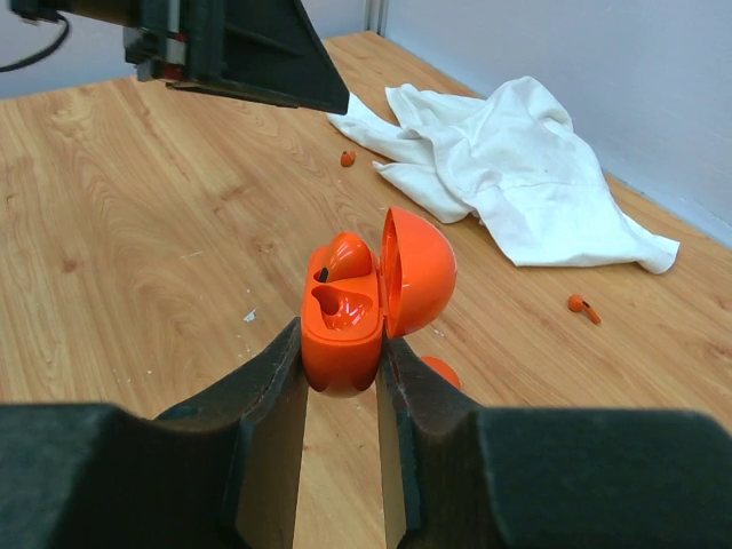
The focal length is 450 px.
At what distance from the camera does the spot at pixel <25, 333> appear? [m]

0.345 m

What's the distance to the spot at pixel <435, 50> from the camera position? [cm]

76.9 cm

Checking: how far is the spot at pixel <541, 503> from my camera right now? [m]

0.030 m

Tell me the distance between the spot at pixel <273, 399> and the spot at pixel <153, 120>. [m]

0.585 m

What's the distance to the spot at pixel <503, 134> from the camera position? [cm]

49.3 cm

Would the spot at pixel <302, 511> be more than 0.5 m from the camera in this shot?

No

